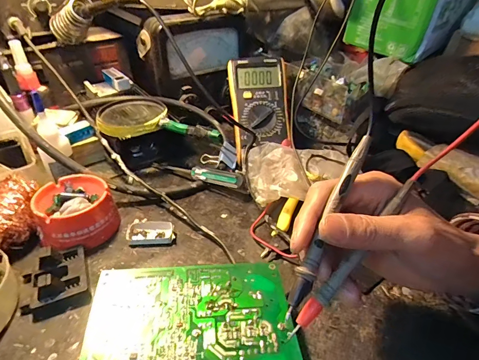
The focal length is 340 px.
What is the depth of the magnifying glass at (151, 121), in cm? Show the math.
Edge pixels: (98, 129), (216, 129)
Real span ≈ 16.6 cm
Span in the image = 216 − 98 = 118 px
Depth = focal length × real span / span in the image = 340 × 16.6 / 118 = 47.8 cm
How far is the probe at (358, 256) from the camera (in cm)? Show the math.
Edge pixels: (415, 182), (286, 338)
Real span ≈ 13.7 cm
Span in the image = √((415 − 286)² + (338 − 182)²) = 202 px
Depth = focal length × real span / span in the image = 340 × 13.7 / 202 = 23.1 cm
